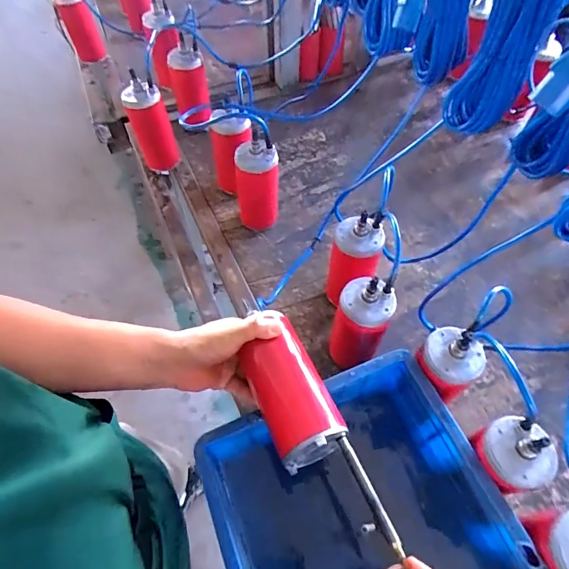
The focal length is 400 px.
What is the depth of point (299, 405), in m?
0.41
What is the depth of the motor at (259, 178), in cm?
75.7
